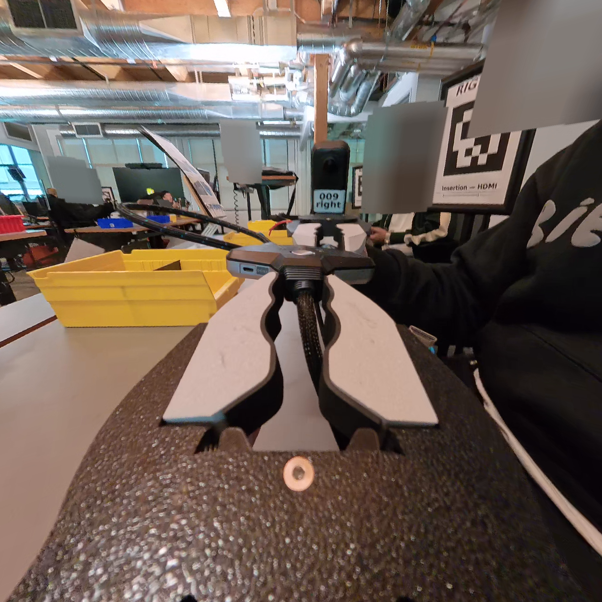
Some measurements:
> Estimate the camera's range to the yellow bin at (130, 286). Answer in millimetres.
about 407 mm
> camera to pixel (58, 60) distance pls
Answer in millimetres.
about 3718 mm
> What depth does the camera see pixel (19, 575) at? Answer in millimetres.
about 145 mm
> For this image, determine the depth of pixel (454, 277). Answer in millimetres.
about 392 mm
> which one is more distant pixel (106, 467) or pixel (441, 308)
pixel (441, 308)
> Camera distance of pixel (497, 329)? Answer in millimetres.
about 314 mm
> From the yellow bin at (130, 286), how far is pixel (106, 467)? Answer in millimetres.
about 427 mm
